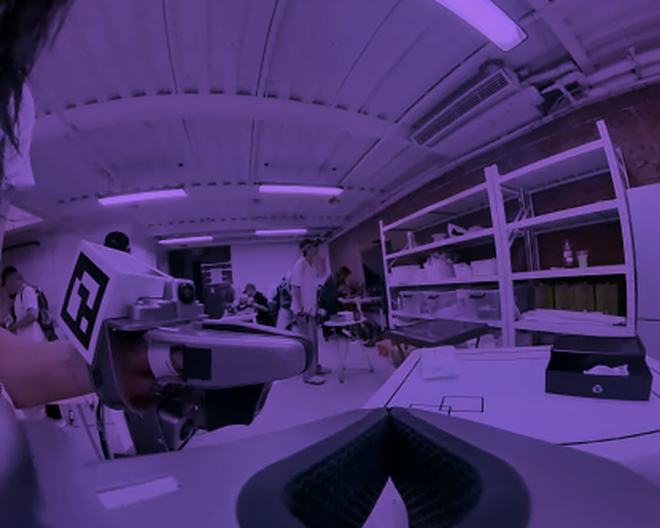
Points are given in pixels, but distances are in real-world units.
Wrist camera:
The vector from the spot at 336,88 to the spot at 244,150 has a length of 1.50m.
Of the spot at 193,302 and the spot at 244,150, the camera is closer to the spot at 193,302.
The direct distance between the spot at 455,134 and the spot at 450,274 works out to 1.58m.
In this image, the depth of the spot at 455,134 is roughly 2.18m.
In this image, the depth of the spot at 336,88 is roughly 2.07m.
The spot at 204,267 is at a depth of 6.07m.
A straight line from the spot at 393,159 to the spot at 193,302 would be 3.76m long.
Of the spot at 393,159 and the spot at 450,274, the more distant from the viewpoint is the spot at 393,159.
